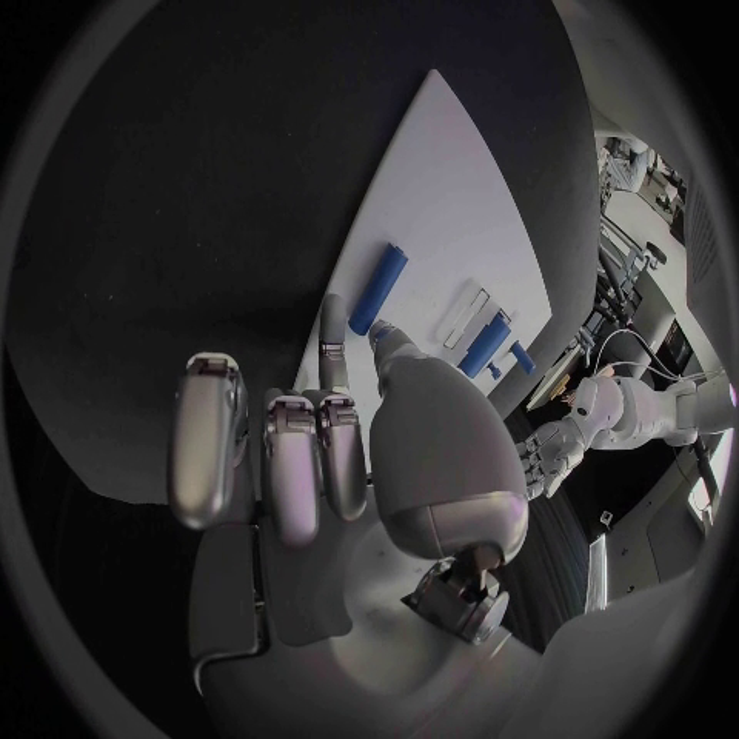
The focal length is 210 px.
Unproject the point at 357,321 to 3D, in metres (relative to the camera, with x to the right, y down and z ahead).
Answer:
(-0.004, -0.024, 0.129)

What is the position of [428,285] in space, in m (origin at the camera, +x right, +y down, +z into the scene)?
(0.049, -0.051, 0.148)

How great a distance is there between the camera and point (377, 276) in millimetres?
116

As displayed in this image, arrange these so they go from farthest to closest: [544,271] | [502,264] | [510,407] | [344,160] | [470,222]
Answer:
[510,407]
[544,271]
[502,264]
[470,222]
[344,160]

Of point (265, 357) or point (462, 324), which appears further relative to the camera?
point (462, 324)

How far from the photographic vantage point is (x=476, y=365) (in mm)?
195

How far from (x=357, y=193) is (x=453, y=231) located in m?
0.071

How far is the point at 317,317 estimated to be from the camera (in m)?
0.133

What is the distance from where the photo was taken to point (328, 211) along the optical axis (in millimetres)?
97

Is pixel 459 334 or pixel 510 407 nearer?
pixel 459 334

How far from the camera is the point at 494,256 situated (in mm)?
152

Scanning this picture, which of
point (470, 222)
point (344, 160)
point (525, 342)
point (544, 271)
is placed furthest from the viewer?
point (525, 342)

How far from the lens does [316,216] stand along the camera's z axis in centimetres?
9.6

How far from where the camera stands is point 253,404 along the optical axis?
0.162 meters

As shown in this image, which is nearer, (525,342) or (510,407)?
(525,342)

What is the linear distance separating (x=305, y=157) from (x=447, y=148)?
7.9cm

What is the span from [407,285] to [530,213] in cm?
14.0

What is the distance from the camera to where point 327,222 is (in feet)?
0.328

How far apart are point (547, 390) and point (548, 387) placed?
0.138 ft

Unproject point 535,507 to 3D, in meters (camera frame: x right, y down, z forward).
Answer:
(1.232, 0.802, 1.072)

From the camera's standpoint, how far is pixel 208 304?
0.099 m

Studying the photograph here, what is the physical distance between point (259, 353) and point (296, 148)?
0.344ft

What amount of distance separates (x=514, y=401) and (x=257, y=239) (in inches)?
29.20
